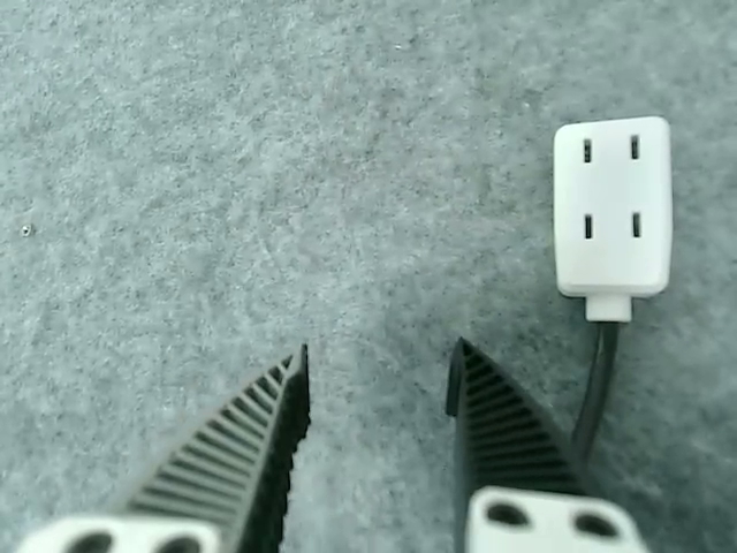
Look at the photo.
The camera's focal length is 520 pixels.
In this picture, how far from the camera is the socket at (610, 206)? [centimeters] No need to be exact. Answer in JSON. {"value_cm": 14}
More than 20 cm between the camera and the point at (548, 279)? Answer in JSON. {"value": false}
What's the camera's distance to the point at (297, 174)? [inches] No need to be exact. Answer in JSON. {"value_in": 8}
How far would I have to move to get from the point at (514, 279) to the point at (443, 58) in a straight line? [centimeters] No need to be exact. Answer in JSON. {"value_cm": 9}
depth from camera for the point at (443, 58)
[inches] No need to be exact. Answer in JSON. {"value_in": 8}
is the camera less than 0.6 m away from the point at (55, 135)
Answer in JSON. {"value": true}
